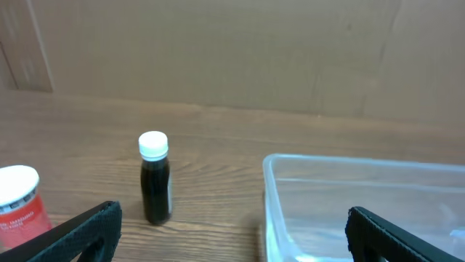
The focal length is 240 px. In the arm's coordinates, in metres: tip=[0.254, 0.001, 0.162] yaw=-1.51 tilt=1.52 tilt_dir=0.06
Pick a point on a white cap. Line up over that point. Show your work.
White cap: pixel (14, 182)
Going straight down, the gripper lands: below the picture
Error right in the picture ≈ -0.136 m
Error up in the picture ≈ 0.047 m
Picture right, in the arm's axes = (cos(yaw), sin(yaw)) = (cos(-1.51), sin(-1.51)) = (0.061, -0.998)
Picture up, in the arm's axes = (-sin(yaw), cos(yaw)) = (0.998, 0.061)
Move = error right × picture right + error up × picture up = -0.136 × (0.061, -0.998) + 0.047 × (0.998, 0.061) = (0.039, 0.139) m
New position = tip + move = (0.254, 0.001) + (0.039, 0.139) = (0.293, 0.140) m
Distance to move = √(0.039² + 0.139²) = 0.144 m
Lined up before the move (within 0.02 m)? 0.144 ≥ 0.02, so no
